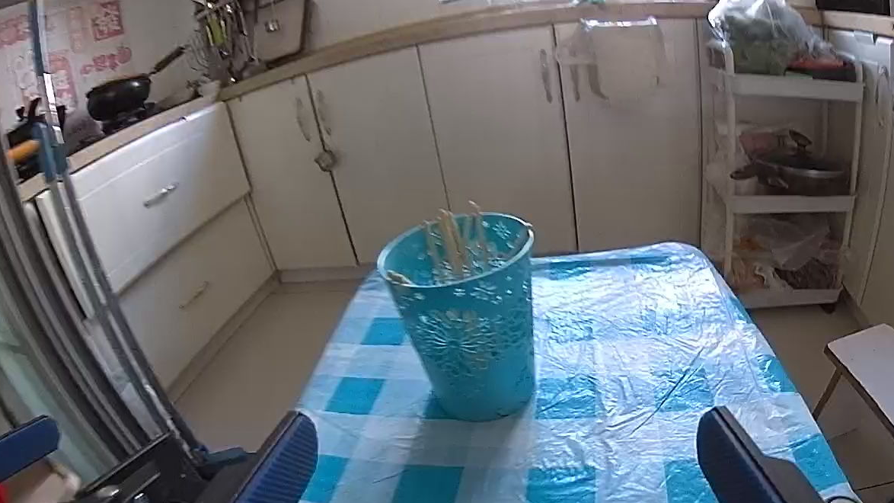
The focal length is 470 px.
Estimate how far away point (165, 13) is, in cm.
139.1
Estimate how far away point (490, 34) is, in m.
1.096
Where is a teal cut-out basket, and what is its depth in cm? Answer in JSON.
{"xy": [471, 326], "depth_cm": 35.9}
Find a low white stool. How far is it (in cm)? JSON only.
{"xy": [882, 385], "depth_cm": 53.1}
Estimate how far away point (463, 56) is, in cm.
113.7
